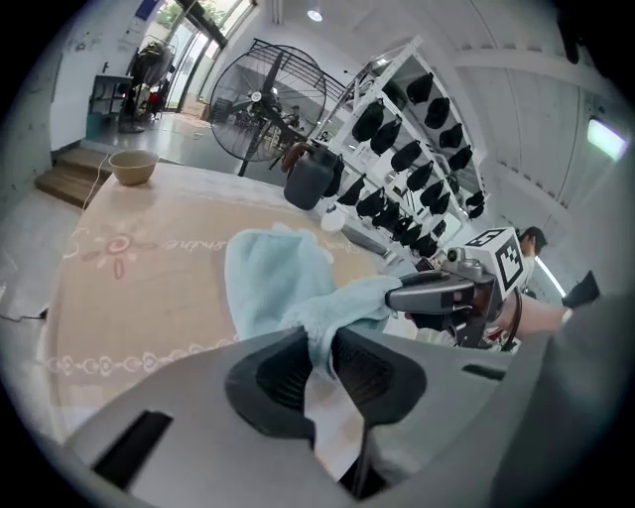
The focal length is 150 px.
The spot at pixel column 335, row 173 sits 32.3 inches from the camera.
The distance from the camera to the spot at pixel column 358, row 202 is 43.7 inches.
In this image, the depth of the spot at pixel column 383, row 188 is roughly 39.4 inches.
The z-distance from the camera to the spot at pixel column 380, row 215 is 45.0 inches.
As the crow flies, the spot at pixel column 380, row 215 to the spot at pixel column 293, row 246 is 42.7 inches.
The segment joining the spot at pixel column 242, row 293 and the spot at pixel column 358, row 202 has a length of 43.4 inches.
